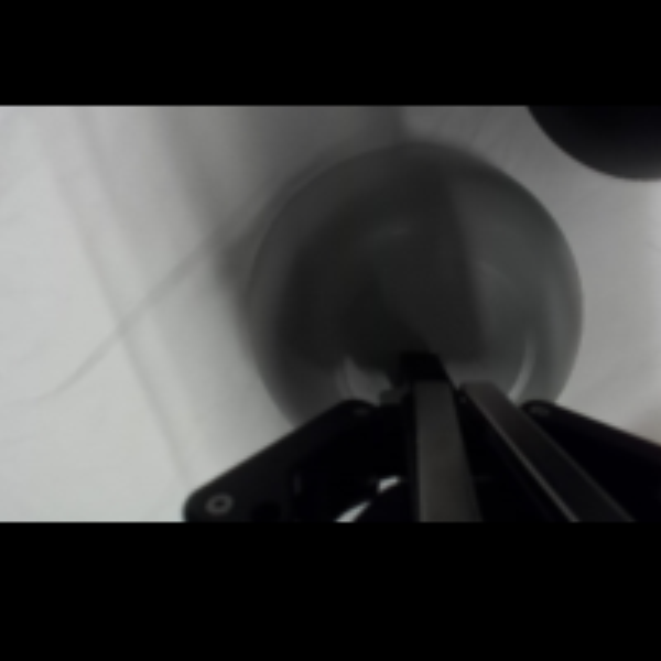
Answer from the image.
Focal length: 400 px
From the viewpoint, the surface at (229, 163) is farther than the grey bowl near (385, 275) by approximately 44 mm.
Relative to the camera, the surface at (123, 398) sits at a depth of 237 mm.
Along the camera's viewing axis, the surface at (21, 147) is 196 mm out.
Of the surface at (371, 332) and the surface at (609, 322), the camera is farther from the surface at (609, 322).
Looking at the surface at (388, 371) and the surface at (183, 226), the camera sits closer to the surface at (388, 371).
